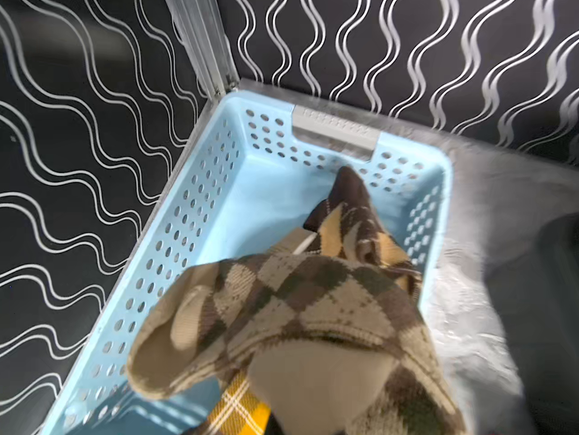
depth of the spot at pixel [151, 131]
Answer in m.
around 0.350m

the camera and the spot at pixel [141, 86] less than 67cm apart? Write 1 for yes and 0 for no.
1

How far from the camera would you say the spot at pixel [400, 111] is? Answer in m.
around 0.383m

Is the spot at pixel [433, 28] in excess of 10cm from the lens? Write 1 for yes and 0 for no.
1

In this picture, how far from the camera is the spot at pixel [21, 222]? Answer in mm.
around 236mm

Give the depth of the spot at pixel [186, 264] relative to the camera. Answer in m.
around 0.293m

